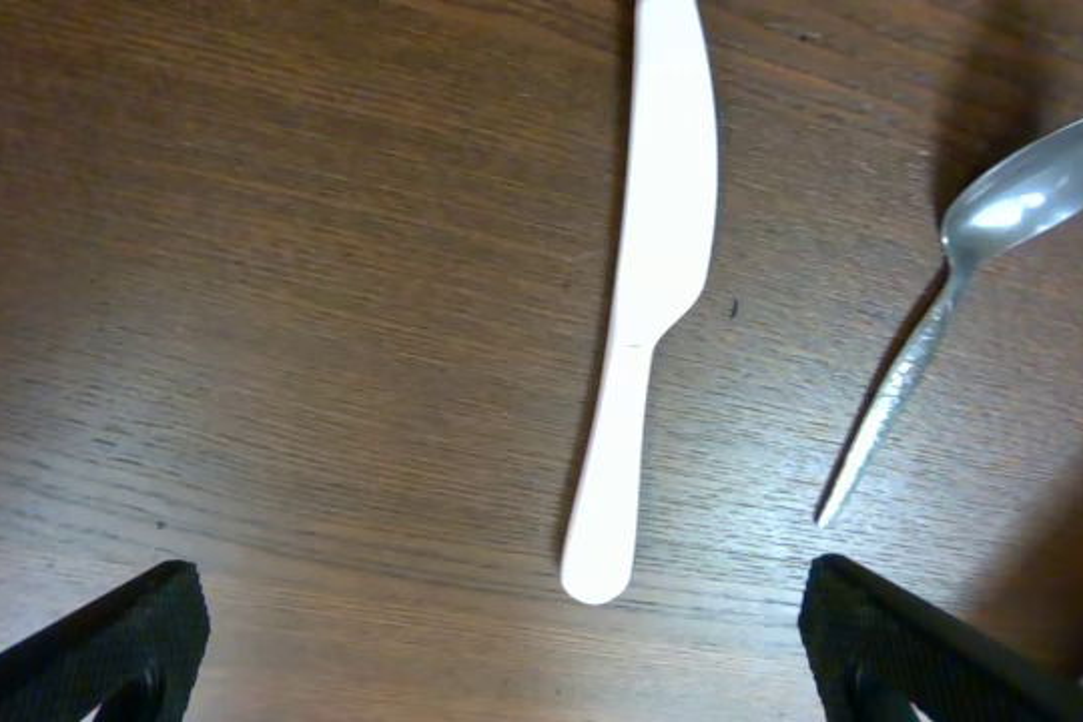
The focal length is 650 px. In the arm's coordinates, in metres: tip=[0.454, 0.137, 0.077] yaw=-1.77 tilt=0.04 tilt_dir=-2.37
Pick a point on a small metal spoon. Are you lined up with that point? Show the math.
Small metal spoon: pixel (1049, 181)
Spot straight below the gripper: (494, 343)
Error right in the picture ≈ 0.123 m
Error up in the picture ≈ 0.044 m
Picture right, in the arm's axes = (cos(yaw), sin(yaw)) = (cos(-1.77), sin(-1.77)) = (-0.198, -0.980)
Picture up, in the arm's axes = (-sin(yaw), cos(yaw)) = (0.980, -0.198)
Move = error right * picture right + error up * picture up = 0.123 * (-0.198, -0.980) + 0.044 * (0.980, -0.198) = (0.019, -0.129) m
New position = tip + move = (0.454, 0.137) + (0.019, -0.129) = (0.473, 0.008) m
Length of the move = sqrt(0.019^2 + (-0.129)^2) = 0.130 m
Lined up (within 0.02 m)? 0.130 >= 0.02, so no
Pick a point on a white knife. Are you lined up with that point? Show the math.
White knife: pixel (670, 191)
Spot straight below the gripper: (494, 343)
Error right in the picture ≈ 0.040 m
Error up in the picture ≈ 0.040 m
Picture right, in the arm's axes = (cos(yaw), sin(yaw)) = (cos(-1.77), sin(-1.77)) = (-0.198, -0.980)
Picture up, in the arm's axes = (-sin(yaw), cos(yaw)) = (0.980, -0.198)
Move = error right * picture right + error up * picture up = 0.040 * (-0.198, -0.980) + 0.040 * (0.980, -0.198) = (0.031, -0.047) m
New position = tip + move = (0.454, 0.137) + (0.031, -0.047) = (0.485, 0.090) m
Length of the move = sqrt(0.031^2 + (-0.047)^2) = 0.056 m
Lined up (within 0.02 m)? 0.056 >= 0.02, so no
